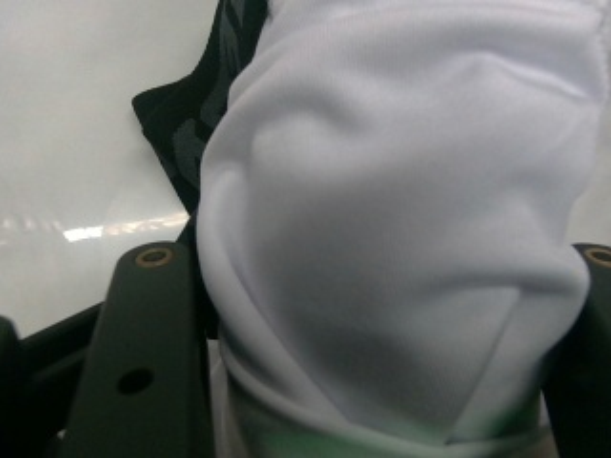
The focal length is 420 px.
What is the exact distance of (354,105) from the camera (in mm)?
60

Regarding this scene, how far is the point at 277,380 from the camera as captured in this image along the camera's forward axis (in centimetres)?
6.8

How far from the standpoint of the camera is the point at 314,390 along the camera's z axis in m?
0.07

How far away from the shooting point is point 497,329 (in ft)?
0.20

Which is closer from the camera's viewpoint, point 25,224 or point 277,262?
point 277,262

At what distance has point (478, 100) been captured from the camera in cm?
5.6

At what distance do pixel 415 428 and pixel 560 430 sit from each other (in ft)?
0.08

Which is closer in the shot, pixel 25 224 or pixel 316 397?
pixel 316 397

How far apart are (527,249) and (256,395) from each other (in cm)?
4.9

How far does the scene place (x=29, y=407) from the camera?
0.07 m

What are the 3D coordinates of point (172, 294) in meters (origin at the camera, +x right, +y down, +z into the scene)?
(-0.022, 0.011, 0.071)

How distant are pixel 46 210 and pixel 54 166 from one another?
1.2 cm

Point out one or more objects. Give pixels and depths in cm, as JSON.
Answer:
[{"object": "white cloth", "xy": [401, 208], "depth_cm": 5.8}, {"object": "dark cloth", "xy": [186, 123], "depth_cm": 11.4}]

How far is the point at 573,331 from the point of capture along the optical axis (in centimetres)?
6.6

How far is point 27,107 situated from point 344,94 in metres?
0.09

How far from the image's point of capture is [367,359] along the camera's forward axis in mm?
65

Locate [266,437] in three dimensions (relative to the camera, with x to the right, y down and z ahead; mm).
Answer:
(-6, 35, 70)
